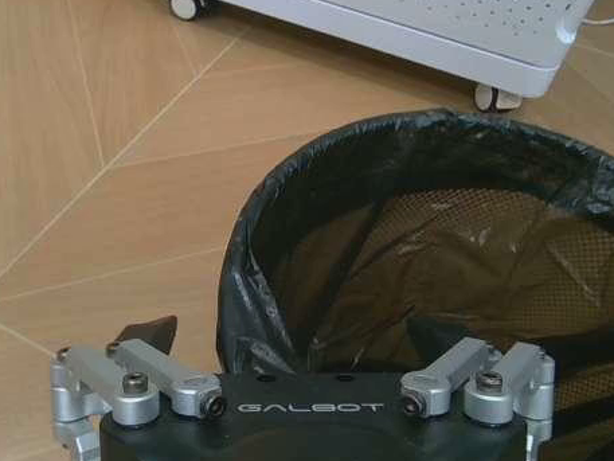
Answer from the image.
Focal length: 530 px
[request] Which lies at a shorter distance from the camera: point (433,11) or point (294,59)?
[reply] point (433,11)
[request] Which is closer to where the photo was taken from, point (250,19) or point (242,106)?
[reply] point (242,106)
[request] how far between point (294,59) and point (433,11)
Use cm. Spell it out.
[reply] twenty-one centimetres
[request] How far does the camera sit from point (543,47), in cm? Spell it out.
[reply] sixty-two centimetres
